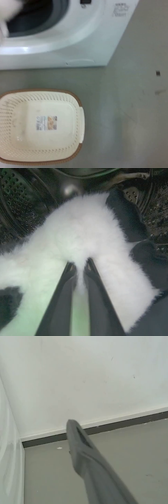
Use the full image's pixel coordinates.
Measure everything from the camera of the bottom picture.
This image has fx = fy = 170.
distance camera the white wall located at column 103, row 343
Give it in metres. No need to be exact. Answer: 0.73
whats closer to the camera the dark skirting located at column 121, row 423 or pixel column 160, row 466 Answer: pixel column 160, row 466
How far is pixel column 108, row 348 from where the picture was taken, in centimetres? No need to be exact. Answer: 75
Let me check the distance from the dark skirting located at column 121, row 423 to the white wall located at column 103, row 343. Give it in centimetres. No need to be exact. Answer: 40
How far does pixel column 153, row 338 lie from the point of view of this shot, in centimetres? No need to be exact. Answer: 78
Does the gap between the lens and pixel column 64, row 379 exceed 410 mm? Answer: yes
